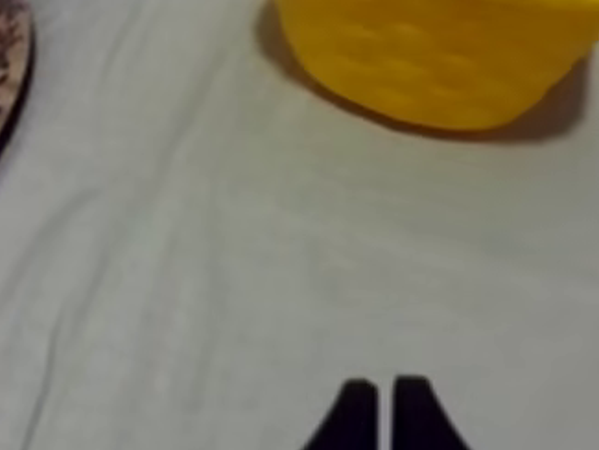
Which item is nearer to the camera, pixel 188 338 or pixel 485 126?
pixel 188 338

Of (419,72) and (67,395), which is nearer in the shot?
(67,395)

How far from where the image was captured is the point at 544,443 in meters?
0.264

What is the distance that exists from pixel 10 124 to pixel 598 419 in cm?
31.1

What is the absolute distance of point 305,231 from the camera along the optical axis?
0.316 metres

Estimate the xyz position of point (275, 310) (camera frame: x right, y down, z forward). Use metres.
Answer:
(-0.010, 0.035, 0.294)

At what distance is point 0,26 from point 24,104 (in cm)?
5.8

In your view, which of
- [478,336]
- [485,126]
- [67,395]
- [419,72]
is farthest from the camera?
[485,126]

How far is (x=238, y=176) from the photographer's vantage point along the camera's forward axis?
332 millimetres

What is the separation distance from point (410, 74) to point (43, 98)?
0.188 m

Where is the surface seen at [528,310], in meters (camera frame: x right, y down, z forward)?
(0.099, 0.037, 0.299)

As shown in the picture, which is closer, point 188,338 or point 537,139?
point 188,338

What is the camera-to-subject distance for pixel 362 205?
0.326 metres

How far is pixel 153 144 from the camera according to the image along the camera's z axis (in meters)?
0.340

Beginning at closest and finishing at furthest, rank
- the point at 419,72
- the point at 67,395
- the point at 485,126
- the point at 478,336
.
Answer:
the point at 67,395, the point at 478,336, the point at 419,72, the point at 485,126

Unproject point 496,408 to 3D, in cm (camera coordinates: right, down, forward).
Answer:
(7.8, 7.3, 27.3)

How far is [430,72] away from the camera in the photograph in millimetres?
314

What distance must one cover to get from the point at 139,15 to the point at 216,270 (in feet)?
0.573

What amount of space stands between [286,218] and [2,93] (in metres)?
0.163

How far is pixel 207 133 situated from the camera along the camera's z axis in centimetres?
34.5

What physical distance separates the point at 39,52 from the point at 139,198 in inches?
4.82

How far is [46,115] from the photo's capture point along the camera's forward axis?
0.348 m

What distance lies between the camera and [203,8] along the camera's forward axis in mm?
398
